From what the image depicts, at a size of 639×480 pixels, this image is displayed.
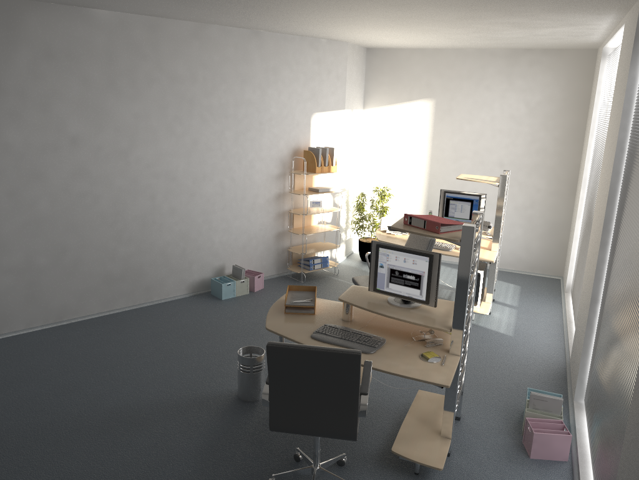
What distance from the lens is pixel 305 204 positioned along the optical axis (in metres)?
7.30

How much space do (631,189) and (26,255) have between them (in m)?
5.01

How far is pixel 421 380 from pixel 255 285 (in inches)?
146

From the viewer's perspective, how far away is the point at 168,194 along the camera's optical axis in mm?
5986

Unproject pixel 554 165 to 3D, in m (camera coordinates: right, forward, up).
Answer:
(3.11, 7.33, 0.98)

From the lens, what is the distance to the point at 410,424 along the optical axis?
3.78 m

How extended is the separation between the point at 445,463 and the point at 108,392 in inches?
101

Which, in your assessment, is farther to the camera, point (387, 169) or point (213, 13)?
point (387, 169)

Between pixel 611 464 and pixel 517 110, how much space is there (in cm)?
543

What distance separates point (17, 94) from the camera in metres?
4.84

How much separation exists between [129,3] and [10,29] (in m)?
1.04

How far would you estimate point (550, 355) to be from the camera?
522cm

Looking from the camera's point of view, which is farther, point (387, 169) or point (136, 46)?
point (387, 169)

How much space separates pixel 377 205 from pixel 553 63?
2896 millimetres

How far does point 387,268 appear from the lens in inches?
152

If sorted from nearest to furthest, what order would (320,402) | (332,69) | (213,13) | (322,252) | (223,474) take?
(320,402) → (223,474) → (213,13) → (332,69) → (322,252)

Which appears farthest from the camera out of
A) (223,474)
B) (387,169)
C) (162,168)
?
(387,169)

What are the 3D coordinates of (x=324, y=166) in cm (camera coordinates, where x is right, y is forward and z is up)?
(6, 690, 91)

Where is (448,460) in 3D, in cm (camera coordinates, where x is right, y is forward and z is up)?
(85, 364, -145)

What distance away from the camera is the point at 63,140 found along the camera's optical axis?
517cm

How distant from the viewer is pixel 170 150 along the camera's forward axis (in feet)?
19.3

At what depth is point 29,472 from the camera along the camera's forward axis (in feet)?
11.0

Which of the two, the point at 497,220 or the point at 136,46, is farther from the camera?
the point at 497,220
